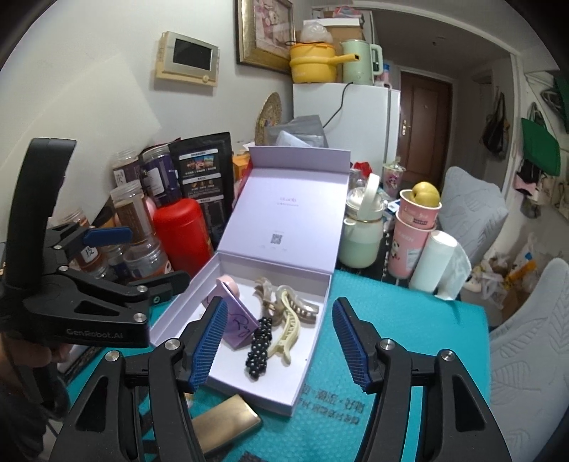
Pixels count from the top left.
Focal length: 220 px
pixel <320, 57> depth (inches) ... 27.7
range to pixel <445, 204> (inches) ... 25.7
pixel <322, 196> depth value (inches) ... 16.6
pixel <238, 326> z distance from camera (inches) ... 11.8
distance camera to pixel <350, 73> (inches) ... 29.6
